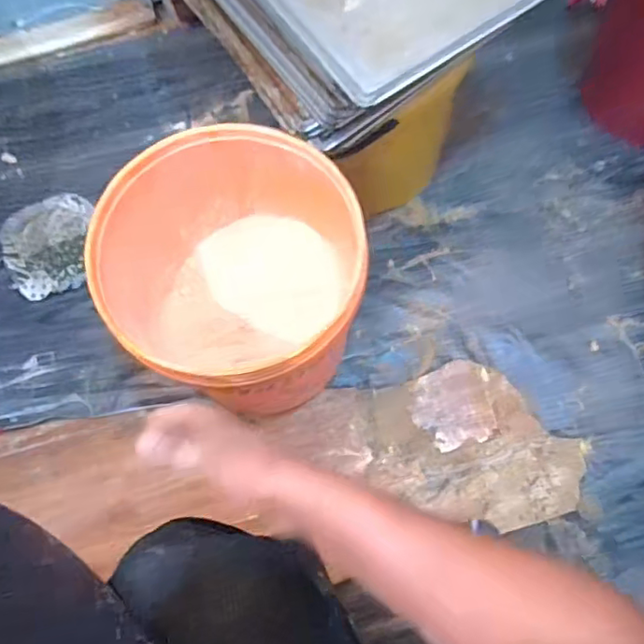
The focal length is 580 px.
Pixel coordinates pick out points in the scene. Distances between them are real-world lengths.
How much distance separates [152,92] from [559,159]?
74.9 centimetres

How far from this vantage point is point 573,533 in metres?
0.812

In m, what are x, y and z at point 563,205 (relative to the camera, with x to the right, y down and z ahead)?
(0.413, -0.193, 0.975)

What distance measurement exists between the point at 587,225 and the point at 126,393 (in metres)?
0.795

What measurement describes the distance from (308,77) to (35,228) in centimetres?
58.7

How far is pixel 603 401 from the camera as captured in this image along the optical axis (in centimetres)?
87.0

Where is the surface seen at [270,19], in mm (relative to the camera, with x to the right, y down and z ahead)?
(-55, -334, 667)

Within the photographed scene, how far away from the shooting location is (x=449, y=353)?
0.908 m

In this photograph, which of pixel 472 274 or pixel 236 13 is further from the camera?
pixel 472 274

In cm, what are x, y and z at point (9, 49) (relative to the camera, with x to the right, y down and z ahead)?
(-56.8, -49.3, 111.4)

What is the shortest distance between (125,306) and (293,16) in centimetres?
37.5

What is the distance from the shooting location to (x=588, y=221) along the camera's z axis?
95.5 centimetres

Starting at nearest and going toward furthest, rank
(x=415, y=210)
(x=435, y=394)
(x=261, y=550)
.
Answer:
1. (x=261, y=550)
2. (x=435, y=394)
3. (x=415, y=210)

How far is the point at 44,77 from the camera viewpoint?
3.662ft

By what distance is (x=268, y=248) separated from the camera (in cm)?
83.0

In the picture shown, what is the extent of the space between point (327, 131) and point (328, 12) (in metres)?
0.118

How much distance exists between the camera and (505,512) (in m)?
0.835

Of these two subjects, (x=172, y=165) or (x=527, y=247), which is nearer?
(x=172, y=165)

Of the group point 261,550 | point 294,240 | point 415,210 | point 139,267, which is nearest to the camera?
point 261,550

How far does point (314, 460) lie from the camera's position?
877 mm

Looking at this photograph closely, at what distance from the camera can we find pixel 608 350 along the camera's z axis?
0.887 meters

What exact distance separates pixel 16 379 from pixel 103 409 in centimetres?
15.6
